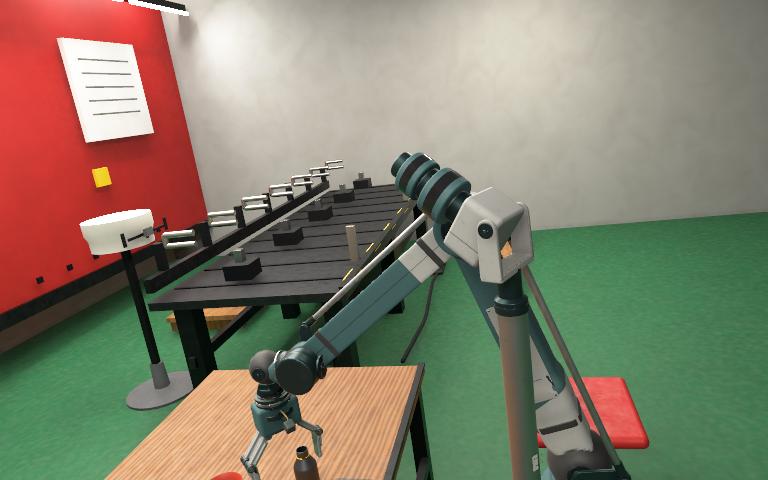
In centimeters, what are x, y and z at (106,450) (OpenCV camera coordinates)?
(-185.8, 140.9, 356.8)

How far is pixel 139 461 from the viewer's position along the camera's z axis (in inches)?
85.05

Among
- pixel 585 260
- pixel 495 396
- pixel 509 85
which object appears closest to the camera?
pixel 495 396

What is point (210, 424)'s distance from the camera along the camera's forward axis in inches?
92.62

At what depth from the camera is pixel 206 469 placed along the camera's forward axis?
204.8cm

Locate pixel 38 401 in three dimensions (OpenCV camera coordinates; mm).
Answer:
(-2859, 1336, 4410)

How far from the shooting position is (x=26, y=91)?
208.06 inches

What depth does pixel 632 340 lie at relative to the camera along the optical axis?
13.077 feet

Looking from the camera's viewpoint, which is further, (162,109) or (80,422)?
(162,109)

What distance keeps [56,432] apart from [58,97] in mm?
3575

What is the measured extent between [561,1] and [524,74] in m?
0.916

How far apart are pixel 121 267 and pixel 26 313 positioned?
1.338m

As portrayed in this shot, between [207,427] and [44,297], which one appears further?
[44,297]

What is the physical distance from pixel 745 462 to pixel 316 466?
2.222 m

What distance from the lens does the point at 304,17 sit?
7100 mm

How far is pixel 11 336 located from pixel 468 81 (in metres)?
6.068

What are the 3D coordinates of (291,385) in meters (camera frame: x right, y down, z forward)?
(-0.222, 0.349, 1.277)

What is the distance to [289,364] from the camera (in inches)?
49.65

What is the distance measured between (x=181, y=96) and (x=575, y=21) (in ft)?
17.932

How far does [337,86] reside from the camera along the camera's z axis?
7262 mm

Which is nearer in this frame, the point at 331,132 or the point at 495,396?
the point at 495,396

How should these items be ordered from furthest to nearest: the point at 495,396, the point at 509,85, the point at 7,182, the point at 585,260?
the point at 509,85 > the point at 585,260 > the point at 7,182 > the point at 495,396

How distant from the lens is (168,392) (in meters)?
4.156
